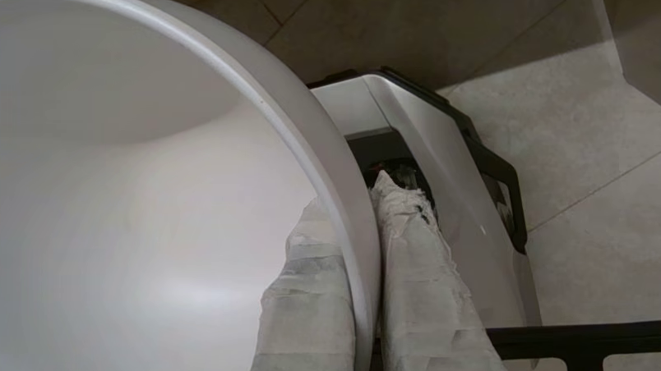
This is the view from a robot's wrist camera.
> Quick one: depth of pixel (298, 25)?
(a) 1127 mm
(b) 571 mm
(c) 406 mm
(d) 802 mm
(a)
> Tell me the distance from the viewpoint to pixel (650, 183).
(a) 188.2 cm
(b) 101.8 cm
(b)
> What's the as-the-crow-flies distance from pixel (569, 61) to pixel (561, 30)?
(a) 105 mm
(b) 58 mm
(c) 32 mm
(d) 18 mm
(b)
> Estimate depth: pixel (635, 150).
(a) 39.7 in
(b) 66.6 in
(a)
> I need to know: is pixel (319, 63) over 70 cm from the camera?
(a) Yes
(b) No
(a)
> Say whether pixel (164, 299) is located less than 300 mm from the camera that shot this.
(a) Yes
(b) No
(a)
